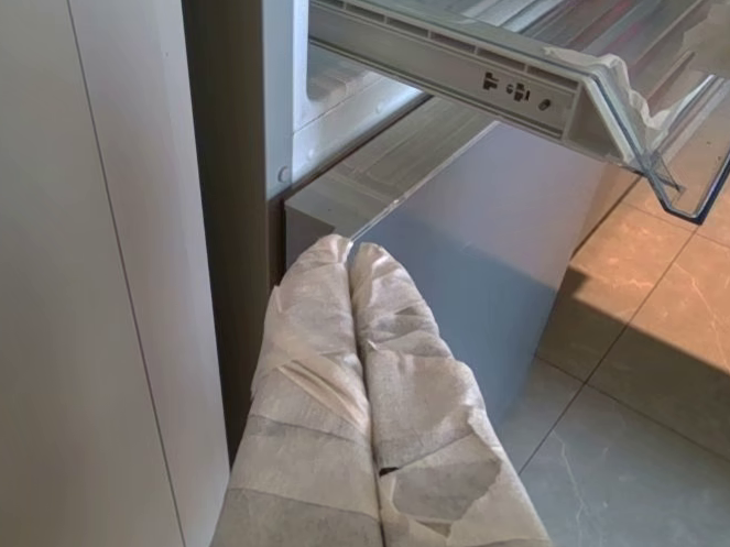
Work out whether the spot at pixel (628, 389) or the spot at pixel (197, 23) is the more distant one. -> The spot at pixel (628, 389).
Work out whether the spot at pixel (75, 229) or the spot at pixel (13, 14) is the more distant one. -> The spot at pixel (75, 229).
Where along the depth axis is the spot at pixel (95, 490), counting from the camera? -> About 48.4 cm.
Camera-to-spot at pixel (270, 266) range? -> About 50.4 cm.
